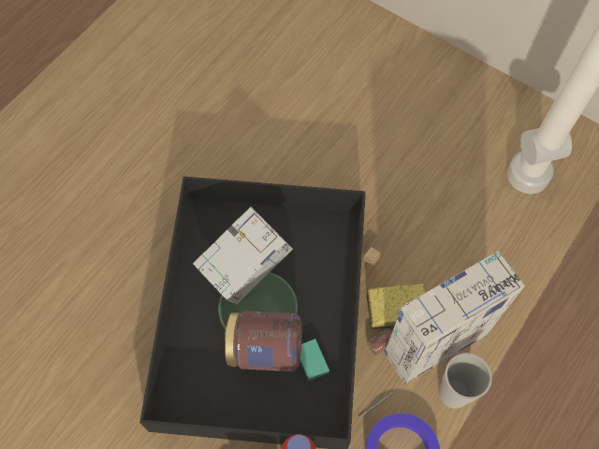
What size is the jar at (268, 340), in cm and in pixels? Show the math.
Real span ~ 10.9 cm
Edges: (224, 339), (300, 342)
Span in the image = sqrt((300 - 224)**2 + (342 - 339)**2) = 76 px
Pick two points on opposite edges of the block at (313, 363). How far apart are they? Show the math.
Real span ~ 5.5 cm
Edges: (305, 344), (319, 376)
Span in the image = sqrt((319 - 305)**2 + (376 - 344)**2) = 35 px
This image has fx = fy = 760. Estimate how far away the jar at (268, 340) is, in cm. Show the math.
Distance from the camera = focal length * real span / span in the image = 760 * 10.9 / 76 = 109.0 cm
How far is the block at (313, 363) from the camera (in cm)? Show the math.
Distance from the camera = focal length * real span / span in the image = 760 * 5.5 / 35 = 119.4 cm
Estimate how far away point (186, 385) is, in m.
1.178
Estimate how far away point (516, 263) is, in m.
1.271
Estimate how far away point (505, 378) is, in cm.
197.5
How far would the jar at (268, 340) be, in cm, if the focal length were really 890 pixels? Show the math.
Distance from the camera = focal length * real span / span in the image = 890 * 10.9 / 76 = 127.6 cm
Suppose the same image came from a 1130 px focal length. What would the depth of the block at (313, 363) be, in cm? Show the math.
Distance from the camera = focal length * real span / span in the image = 1130 * 5.5 / 35 = 177.6 cm
